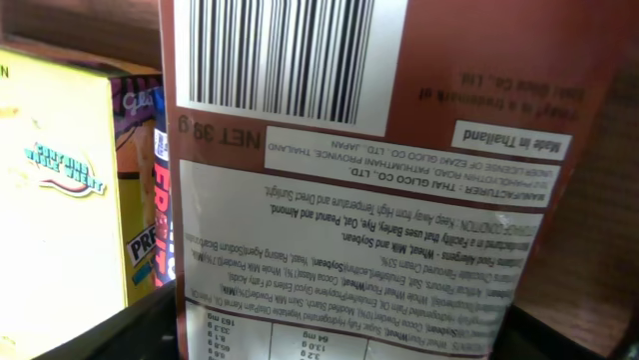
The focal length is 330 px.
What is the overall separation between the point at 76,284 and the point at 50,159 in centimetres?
4.6

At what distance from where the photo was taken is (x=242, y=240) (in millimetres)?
66

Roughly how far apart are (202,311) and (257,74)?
5.4 cm

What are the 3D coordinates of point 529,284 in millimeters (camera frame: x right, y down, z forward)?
(57, 28, 88)

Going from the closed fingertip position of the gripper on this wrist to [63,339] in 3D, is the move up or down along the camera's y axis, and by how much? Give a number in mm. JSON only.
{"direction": "down", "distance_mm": 28}

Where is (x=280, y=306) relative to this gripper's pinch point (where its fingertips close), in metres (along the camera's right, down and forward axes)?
(-0.008, -0.007, -0.026)

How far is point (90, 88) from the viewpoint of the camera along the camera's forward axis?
8.1 centimetres

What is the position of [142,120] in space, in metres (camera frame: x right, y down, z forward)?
(-0.049, -0.016, 0.088)

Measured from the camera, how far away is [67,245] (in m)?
0.106

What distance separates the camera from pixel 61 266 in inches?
4.36

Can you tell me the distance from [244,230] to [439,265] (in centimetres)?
3.9

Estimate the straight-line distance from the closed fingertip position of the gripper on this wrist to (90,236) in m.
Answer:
0.074

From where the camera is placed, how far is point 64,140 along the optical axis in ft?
0.296

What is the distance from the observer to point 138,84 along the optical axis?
3.33 inches

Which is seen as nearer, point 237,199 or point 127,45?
point 237,199

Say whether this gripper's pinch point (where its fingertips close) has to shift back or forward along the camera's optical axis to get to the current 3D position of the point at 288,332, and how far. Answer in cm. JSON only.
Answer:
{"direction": "back", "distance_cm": 2.4}

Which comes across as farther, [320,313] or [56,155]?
[56,155]

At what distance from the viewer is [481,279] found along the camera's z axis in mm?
62

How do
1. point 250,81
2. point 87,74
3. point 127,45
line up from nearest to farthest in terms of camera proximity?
point 250,81, point 87,74, point 127,45

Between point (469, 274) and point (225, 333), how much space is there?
0.180 feet

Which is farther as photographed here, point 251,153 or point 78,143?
point 78,143

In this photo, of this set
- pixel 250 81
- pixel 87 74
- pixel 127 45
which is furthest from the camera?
pixel 127 45

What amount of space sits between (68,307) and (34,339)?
3.6 cm

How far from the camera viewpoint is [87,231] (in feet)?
0.328

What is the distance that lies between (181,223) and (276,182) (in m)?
0.024

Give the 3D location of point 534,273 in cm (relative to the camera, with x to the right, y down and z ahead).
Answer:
(5.7, 2.5, 8.7)

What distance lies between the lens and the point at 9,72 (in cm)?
8.8
